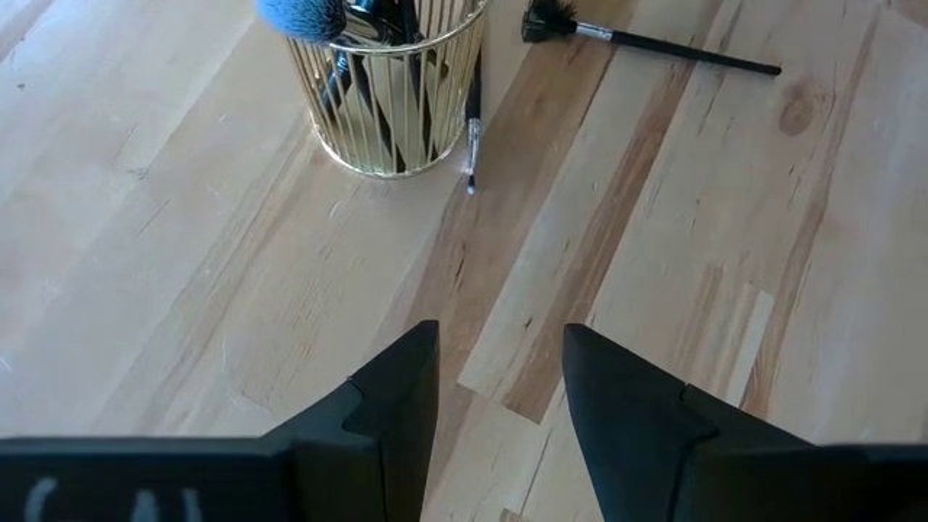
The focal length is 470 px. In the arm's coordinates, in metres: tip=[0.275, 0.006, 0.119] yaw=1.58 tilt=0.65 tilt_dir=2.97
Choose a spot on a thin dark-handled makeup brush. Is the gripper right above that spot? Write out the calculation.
Thin dark-handled makeup brush: pixel (548, 22)
Where the gripper would land: (458, 376)
Offset right in the picture: about 0.048 m
Offset up in the picture: about 0.188 m
Picture right, in the arm's axes = (cos(yaw), sin(yaw)) = (cos(1.58), sin(1.58)) = (-0.009, 1.000)
Picture up, in the arm's axes = (-sin(yaw), cos(yaw)) = (-1.000, -0.009)
Move = offset right * picture right + offset up * picture up = 0.048 * (-0.009, 1.000) + 0.188 * (-1.000, -0.009) = (-0.188, 0.046) m
Goal = tip + move = (0.275, 0.006) + (-0.188, 0.046) = (0.087, 0.052) m
Distance to move = sqrt((-0.188)^2 + 0.046^2) = 0.194 m
Lined up (within 0.02 m)? 0.194 >= 0.02, so no
